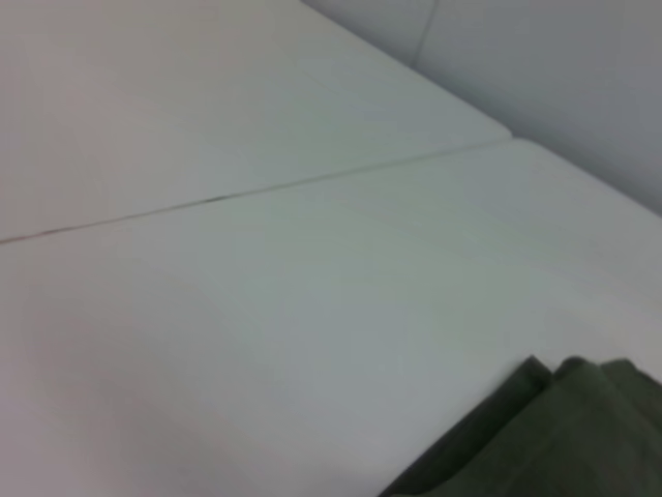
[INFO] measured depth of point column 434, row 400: 33 centimetres
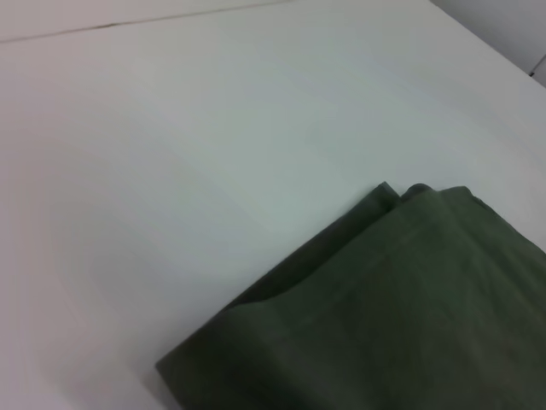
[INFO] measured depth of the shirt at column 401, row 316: 24 centimetres
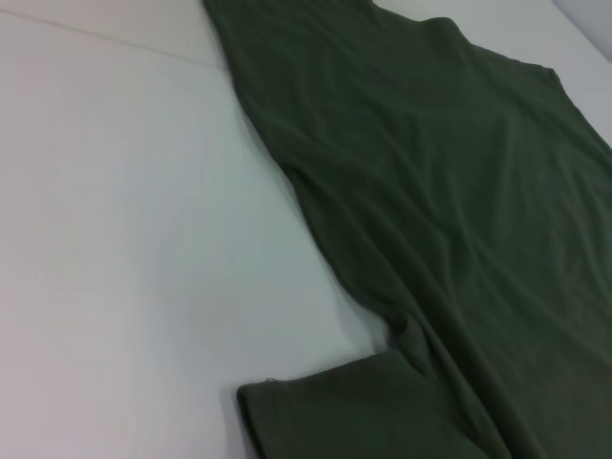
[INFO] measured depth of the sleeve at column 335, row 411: 25 centimetres
